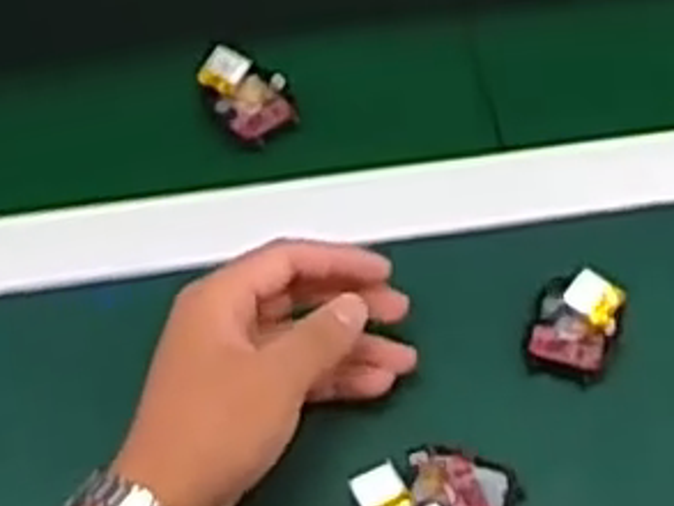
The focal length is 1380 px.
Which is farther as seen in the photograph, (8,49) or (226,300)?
(8,49)

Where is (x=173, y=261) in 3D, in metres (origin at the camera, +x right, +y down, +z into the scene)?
(-0.073, 0.004, 0.616)

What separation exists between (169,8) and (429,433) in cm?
39.8

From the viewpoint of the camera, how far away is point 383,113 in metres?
0.667

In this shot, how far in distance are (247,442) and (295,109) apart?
0.680ft

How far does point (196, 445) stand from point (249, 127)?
0.200 m

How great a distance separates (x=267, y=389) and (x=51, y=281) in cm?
14.3

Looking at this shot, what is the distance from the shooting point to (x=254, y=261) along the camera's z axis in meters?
0.541

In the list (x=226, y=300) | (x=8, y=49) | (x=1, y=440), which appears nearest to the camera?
(x=226, y=300)

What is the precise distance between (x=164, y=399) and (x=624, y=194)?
23.4 cm

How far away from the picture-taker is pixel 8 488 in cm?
57.7

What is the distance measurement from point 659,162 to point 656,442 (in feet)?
0.447

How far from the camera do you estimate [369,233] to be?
618 mm

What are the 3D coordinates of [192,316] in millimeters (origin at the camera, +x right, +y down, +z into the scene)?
(-55, 24, 524)

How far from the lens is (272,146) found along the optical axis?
660 millimetres

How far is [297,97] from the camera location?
2.200ft

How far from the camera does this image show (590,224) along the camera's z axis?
0.608 metres

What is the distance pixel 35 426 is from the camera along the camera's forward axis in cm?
58.8

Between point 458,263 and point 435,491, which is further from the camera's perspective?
point 458,263

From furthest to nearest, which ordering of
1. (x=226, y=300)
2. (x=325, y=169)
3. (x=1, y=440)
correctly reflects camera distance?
(x=325, y=169)
(x=1, y=440)
(x=226, y=300)

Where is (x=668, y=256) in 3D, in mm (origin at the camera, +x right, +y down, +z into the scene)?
(144, 1, 598)

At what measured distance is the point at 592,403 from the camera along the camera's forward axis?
0.573 m
